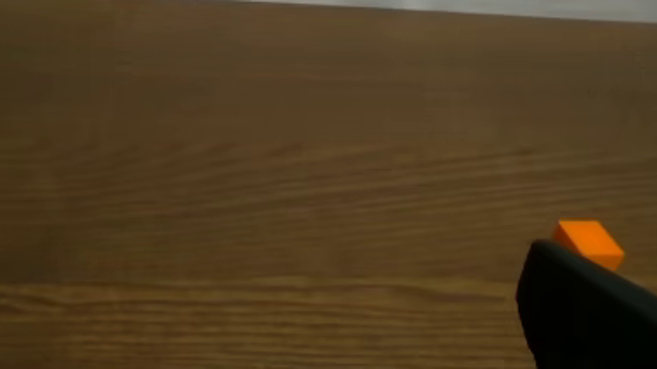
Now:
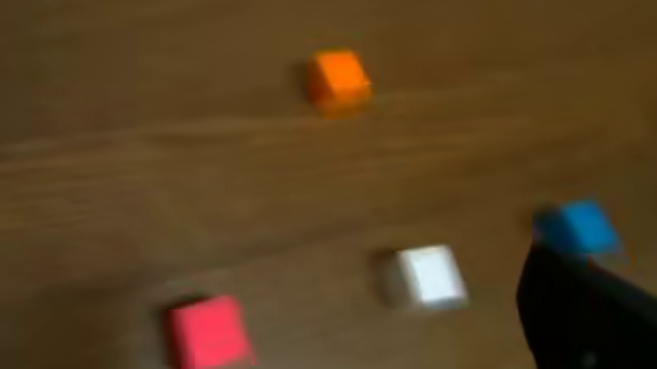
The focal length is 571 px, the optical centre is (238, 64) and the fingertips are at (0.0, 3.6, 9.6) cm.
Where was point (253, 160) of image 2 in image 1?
[505, 320]
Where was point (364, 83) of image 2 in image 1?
[616, 251]
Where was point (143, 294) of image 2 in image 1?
out of view
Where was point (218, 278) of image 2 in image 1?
out of view
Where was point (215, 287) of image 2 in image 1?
out of view
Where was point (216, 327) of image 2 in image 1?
out of view
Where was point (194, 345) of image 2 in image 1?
out of view
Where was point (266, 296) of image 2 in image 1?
out of view
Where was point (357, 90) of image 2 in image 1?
[610, 257]
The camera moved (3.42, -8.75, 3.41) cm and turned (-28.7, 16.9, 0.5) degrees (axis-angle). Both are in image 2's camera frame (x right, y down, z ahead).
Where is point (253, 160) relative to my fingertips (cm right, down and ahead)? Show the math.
In image 1: (505, 320)
Lens distortion: small
Without the rotation = (505, 320) rotated by (28.7, -16.9, -0.5) degrees = (305, 8)
Shift in y = 8 - 160 = -152 px
Pixels from centre = 8 - 64 = -56 px
Depth = (focal length * move down - pixels from centre * move ahead) / shift = (571 * (-8.75) - (-56) * 3.41) / (-152) = (-4996.25 - (-190.96)) / (-152) = -4805.29 / (-152) = 31.6 cm
Right of the camera = (x - centre x) * depth / focal length = (253 - 238) * 31.6 / 571 = 0.8 cm
Down from the camera = (y - centre y) * depth / focal length = (160 - 64) * 31.6 / 571 = 5.3 cm
From the fingertips = (right, down, depth) - fingertips = (0.8, 5.3, 31.6) - (0.0, 3.6, 9.6) = (0.8, 1.7, 22.0) cm
Is that point where the fingertips would close? no
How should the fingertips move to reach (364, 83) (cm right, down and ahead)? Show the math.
In image 1: (616, 251)
Lens distortion: small
Without the rotation = (616, 251) rotated by (28.7, -16.9, -0.5) degrees = (400, -51)
Shift in y = -51 - 83 = -134 px
Pixels from centre = -51 - 64 = -115 px
Depth = (focal length * move down - pixels from centre * move ahead) / shift = (571 * (-8.75) - (-115) * 3.41) / (-134) = (-4996.25 - (-392.15)) / (-134) = -4604.1 / (-134) = 34.4 cm
Right of the camera = (x - centre x) * depth / focal length = (364 - 238) * 34.4 / 571 = 7.6 cm
Down from the camera = (y - centre y) * depth / focal length = (83 - 64) * 34.4 / 571 = 1.1 cm
From the fingertips = (right, down, depth) - fingertips = (7.6, 1.1, 34.4) - (0.0, 3.6, 9.6) = (7.6, -2.5, 24.8) cm
Is that point where the fingertips would close? no
